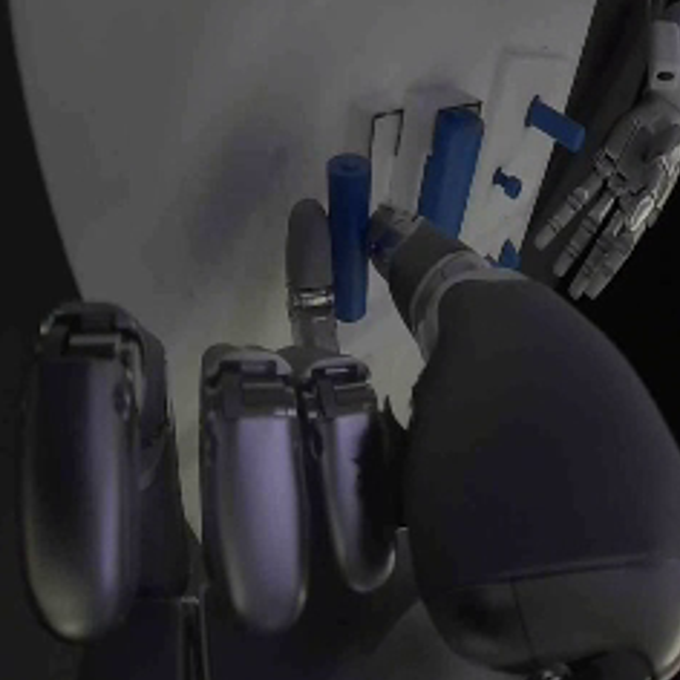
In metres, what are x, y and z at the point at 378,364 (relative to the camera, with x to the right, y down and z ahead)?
(0.026, 0.013, 0.263)

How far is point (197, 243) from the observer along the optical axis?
135mm

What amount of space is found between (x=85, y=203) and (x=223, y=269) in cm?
5.8

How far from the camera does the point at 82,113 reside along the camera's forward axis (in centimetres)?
8.7

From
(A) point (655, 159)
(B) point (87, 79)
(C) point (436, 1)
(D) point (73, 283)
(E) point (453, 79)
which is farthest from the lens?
(A) point (655, 159)

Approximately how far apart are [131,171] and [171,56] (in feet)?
0.098

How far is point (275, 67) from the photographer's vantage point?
0.390 ft

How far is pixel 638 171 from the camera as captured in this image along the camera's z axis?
311 mm

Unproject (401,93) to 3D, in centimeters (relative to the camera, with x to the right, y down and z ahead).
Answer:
(2.7, -9.0, 16.2)

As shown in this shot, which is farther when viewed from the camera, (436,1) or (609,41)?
(609,41)

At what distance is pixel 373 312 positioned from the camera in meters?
0.229

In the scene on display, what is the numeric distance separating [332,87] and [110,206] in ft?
0.286

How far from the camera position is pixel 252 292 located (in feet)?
0.543

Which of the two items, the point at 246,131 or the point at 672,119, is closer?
the point at 246,131

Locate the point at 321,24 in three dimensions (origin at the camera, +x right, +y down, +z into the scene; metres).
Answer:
(-0.009, -0.089, 0.120)

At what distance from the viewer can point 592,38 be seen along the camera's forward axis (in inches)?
10.72

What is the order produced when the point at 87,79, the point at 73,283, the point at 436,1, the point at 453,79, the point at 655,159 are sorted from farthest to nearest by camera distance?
the point at 655,159 → the point at 453,79 → the point at 436,1 → the point at 73,283 → the point at 87,79

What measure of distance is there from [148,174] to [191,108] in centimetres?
2.1

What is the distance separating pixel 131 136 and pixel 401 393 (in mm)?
271

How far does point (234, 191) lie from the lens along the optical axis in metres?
0.135

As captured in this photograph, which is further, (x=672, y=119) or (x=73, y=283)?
(x=672, y=119)

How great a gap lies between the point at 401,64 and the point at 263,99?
6.9 centimetres

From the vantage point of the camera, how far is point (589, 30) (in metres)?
0.261
